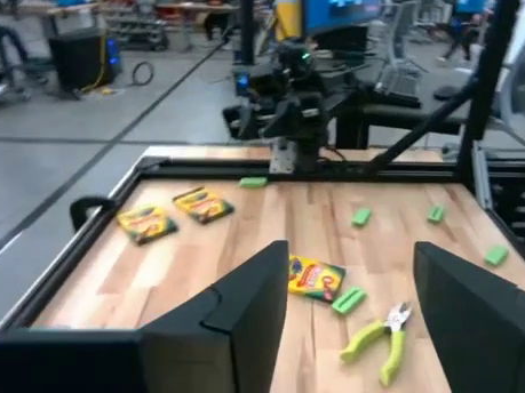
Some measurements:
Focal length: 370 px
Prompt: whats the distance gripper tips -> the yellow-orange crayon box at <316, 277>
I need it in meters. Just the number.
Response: 0.394

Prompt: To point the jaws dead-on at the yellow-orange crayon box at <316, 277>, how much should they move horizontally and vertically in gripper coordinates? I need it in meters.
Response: left 0.013; down 0.220

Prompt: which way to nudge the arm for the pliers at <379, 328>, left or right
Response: right

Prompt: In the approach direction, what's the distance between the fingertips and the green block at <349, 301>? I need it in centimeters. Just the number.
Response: 28.8

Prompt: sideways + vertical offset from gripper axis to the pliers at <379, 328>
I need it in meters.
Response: right 0.060; down 0.241

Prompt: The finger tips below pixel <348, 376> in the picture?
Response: no

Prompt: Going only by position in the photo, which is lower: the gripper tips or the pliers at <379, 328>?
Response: the pliers at <379, 328>

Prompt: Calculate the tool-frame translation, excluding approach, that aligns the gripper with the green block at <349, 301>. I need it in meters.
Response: right 0.028; down 0.229

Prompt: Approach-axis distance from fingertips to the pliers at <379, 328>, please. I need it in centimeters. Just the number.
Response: 25.2

